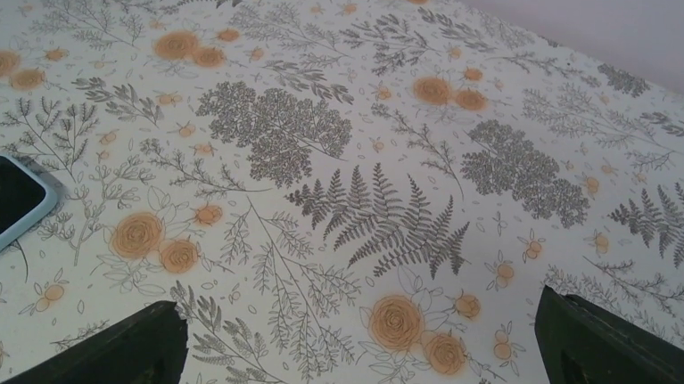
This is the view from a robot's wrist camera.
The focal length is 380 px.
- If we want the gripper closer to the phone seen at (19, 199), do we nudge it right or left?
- left
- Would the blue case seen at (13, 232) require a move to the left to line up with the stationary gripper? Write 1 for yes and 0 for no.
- 0
